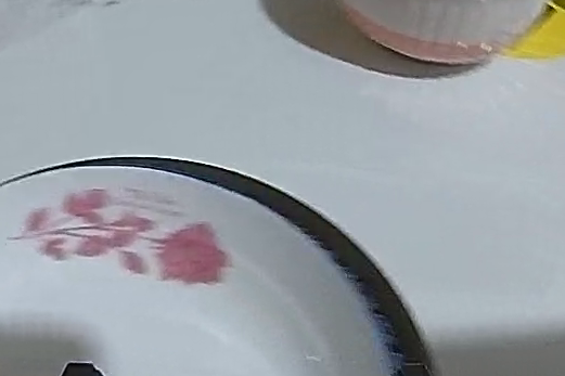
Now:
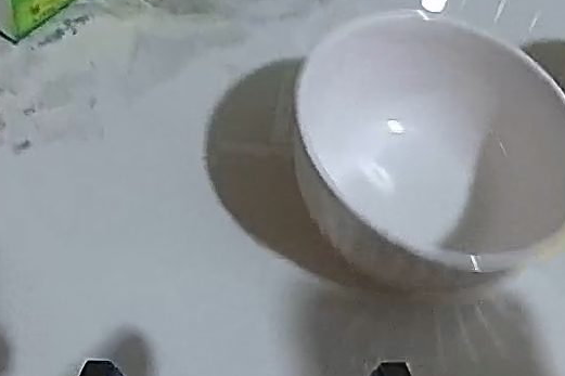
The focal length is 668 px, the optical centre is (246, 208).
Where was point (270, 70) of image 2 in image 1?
out of view
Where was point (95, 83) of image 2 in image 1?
out of view
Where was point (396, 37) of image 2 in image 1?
out of view
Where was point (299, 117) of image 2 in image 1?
out of view
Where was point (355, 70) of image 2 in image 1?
out of view
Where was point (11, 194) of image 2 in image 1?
[101, 33]
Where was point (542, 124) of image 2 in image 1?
out of view
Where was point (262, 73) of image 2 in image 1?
out of view
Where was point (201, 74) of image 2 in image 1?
out of view
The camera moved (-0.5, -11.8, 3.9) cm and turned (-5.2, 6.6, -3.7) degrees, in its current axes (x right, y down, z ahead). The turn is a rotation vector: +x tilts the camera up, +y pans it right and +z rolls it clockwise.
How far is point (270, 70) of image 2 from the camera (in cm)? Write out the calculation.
Match in image 1: out of view, so can't triangulate
Depth ≈ 31.9 cm
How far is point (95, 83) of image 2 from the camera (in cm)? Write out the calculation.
Match in image 1: out of view, so can't triangulate
Depth ≈ 30.4 cm
